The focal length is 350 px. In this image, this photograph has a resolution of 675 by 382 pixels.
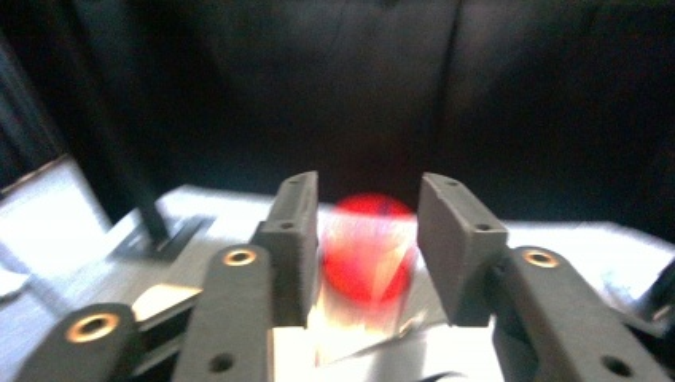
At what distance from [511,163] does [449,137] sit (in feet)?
0.77

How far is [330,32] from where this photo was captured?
1.05 meters

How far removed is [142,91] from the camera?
129.0 centimetres

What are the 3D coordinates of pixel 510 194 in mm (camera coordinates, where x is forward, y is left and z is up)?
(1254, -628, -13)

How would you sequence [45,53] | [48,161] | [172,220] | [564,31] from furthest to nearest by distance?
[48,161]
[172,220]
[45,53]
[564,31]

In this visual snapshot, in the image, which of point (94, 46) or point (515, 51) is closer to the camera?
point (515, 51)

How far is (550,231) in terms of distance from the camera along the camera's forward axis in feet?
5.27

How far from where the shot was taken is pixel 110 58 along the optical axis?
1164 millimetres

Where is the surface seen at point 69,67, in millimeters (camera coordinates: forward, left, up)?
(1083, 848, 392)

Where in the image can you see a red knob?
[366, 245]

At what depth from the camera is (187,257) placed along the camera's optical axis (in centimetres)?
146.8

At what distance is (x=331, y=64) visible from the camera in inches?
43.52

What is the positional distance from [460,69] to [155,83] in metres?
1.07

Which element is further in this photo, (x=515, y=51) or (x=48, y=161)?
(x=48, y=161)

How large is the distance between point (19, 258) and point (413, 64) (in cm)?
179.3

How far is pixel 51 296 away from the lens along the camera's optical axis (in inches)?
51.94

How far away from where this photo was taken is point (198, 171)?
149.8 centimetres

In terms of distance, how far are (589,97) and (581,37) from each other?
18.4 centimetres
